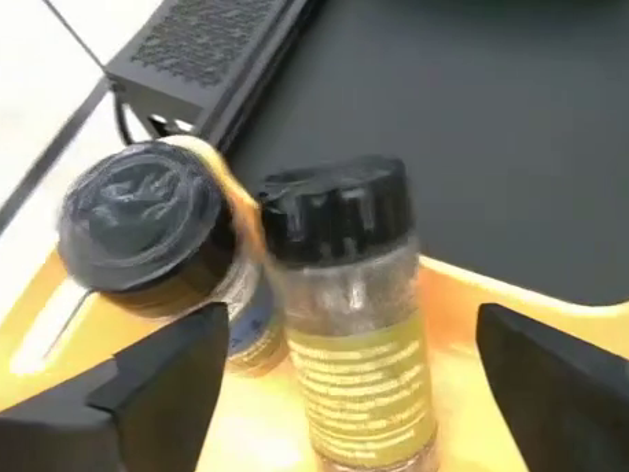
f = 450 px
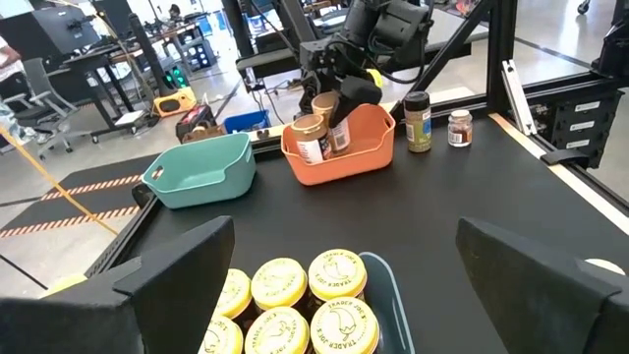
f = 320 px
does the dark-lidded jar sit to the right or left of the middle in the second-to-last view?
Left

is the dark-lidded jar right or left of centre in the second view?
Right

